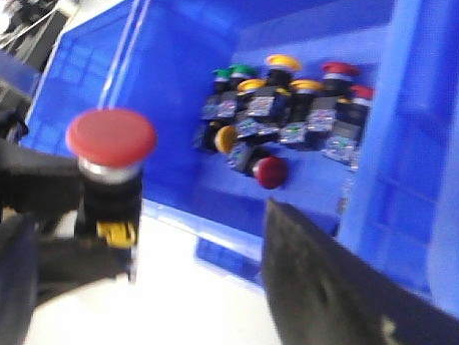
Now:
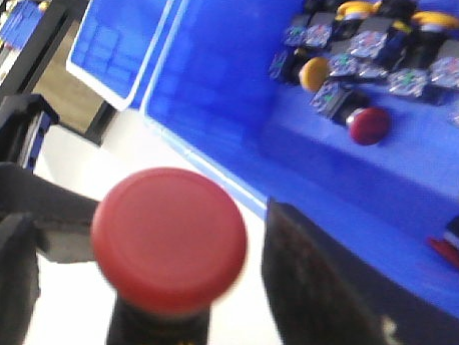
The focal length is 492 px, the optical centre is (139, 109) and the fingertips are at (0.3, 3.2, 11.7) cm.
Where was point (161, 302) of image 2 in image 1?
[108, 159]
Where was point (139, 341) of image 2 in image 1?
[95, 216]
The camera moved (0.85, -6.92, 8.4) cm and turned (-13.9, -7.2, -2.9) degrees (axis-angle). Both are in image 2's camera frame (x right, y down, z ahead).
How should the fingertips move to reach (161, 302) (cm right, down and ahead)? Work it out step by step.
Same point in image 1: (108, 159)
Lens distortion: small
Without the rotation = (108, 159) rotated by (13.9, 7.2, 2.9) degrees = (171, 39)
Parallax in y = 39 − 302 = -263 px
Pixels from centre = 39 − 109 = -70 px
Depth = (focal length × move down − pixels from centre × move ahead) / parallax = (492 × (-6.92) − (-70) × 8.4) / (-263) = (-3404.64 − (-588)) / (-263) = -2816.64 / (-263) = 10.7 cm
Right of the camera = (x − centre x) × depth / focal length = (161 − 139) × 10.7 / 492 = 0.5 cm
Down from the camera = (y − centre y) × depth / focal length = (302 − 109) × 10.7 / 492 = 4.2 cm
Offset = (right, down, depth) − fingertips = (0.5, 4.2, 10.7) − (0.3, 3.2, 11.7) = (0.2, 1.0, -1.0) cm
Between the fingers? yes
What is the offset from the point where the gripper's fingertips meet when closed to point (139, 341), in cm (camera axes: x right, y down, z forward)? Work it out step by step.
Same point in image 1: (95, 216)
Lens distortion: small
Without the rotation = (95, 216) rotated by (13.9, 7.2, 2.9) degrees = (155, 94)
Parallax in y = 94 − 341 = -247 px
Pixels from centre = 94 − 109 = -15 px
Depth = (focal length × move down − pixels from centre × move ahead) / parallax = (492 × (-6.92) − (-15) × 8.4) / (-247) = (-3404.64 − (-126)) / (-247) = -3278.64 / (-247) = 13.3 cm
Right of the camera = (x − centre x) × depth / focal length = (139 − 139) × 13.3 / 492 = 0.0 cm
Down from the camera = (y − centre y) × depth / focal length = (341 − 109) × 13.3 / 492 = 6.3 cm
Offset = (right, down, depth) − fingertips = (0.0, 6.3, 13.3) − (0.3, 3.2, 11.7) = (-0.3, 3.1, 1.6) cm
Between the fingers? no
